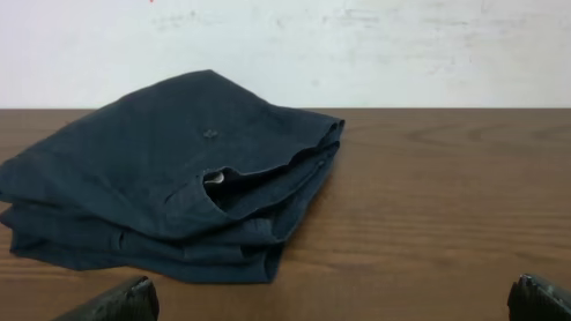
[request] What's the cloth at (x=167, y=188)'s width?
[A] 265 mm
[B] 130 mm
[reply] A
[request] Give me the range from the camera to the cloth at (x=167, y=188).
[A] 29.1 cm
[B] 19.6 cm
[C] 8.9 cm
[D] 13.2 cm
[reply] A
